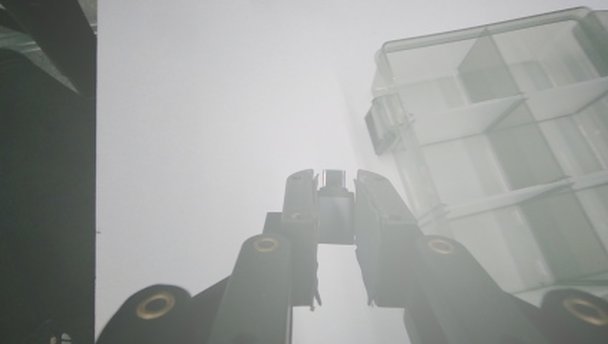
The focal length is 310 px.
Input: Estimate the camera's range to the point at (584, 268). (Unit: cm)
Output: 15.0cm.
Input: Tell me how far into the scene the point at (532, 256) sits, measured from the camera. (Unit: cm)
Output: The point at (532, 256) sits about 17.4cm away.
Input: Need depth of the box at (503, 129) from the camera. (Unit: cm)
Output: Estimated at 18.4cm.
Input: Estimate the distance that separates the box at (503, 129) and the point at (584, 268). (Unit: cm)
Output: That's roughly 8.2cm.
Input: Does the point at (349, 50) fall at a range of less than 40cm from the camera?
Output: Yes.
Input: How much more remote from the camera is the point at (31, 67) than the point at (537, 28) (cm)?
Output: Just about 7.9cm.
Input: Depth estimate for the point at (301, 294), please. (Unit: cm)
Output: About 7.2cm from the camera.
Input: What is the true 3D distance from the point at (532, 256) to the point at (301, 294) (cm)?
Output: Looks like 16.5cm.
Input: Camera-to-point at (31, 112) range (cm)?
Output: The camera is 23.5cm from the point at (31, 112).
